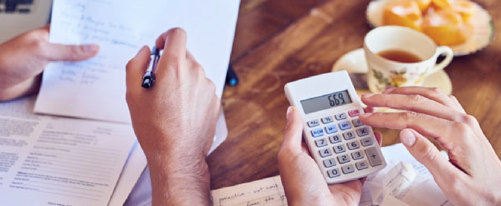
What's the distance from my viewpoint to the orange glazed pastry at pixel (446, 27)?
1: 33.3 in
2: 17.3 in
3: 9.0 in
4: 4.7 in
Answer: 1
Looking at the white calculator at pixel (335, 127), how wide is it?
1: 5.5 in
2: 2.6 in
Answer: 2
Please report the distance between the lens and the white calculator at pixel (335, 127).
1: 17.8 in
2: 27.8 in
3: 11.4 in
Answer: 2
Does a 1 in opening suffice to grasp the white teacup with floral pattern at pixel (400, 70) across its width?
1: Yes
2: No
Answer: 2
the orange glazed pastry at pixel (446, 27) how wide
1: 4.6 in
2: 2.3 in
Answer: 2
